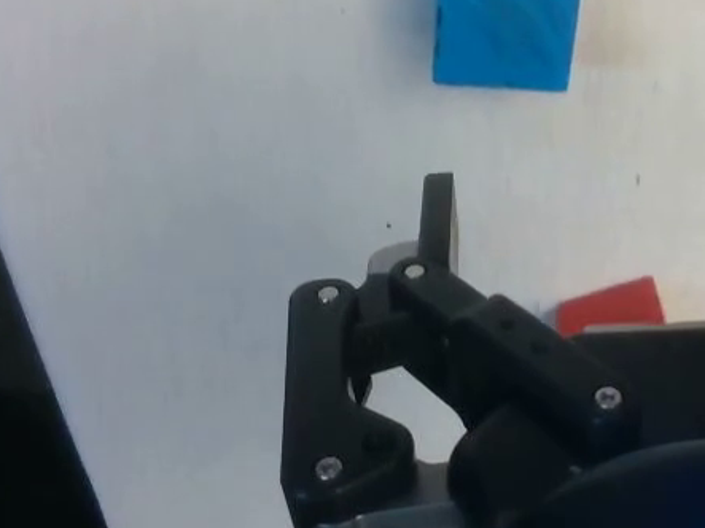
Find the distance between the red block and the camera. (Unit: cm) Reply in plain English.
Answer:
That's 44.6 cm.
